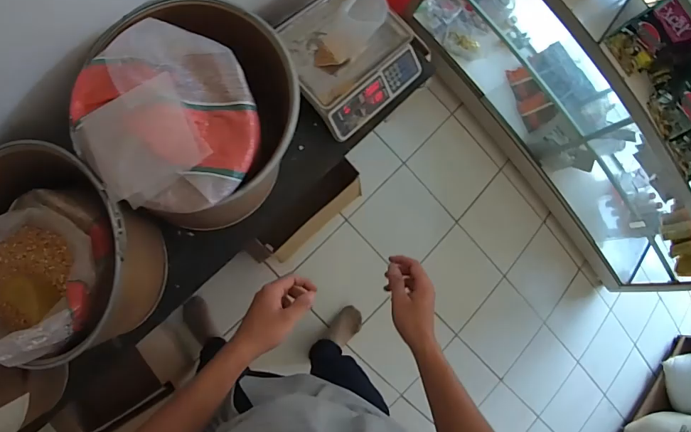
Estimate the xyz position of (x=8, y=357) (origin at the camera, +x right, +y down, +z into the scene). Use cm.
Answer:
(-49.0, 23.1, 48.1)

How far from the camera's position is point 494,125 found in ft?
5.090

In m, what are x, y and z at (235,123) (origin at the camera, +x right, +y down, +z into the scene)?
(-0.166, -0.137, 0.638)

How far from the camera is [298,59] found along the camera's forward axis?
1.029m

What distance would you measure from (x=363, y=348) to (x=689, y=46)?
1.337m

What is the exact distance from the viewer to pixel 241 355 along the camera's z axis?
488 mm

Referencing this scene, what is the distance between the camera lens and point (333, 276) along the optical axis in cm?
161.0

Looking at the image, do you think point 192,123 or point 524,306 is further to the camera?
point 524,306

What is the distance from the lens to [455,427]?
0.510 m

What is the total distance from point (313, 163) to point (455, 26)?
791 mm

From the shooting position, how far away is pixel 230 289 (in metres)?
1.299

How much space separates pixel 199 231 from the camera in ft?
3.410

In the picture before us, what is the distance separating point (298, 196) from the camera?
1204 millimetres

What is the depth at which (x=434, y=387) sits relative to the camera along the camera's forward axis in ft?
1.806

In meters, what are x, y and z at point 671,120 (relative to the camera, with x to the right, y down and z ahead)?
(0.905, -0.227, 0.942)

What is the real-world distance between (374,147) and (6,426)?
138.4 centimetres

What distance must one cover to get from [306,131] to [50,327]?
762mm

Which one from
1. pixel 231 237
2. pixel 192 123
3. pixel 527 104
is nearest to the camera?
pixel 192 123

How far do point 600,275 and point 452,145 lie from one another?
876 millimetres

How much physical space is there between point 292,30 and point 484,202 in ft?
3.175

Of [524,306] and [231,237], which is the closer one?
[231,237]

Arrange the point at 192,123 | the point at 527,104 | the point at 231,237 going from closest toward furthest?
the point at 192,123 → the point at 231,237 → the point at 527,104
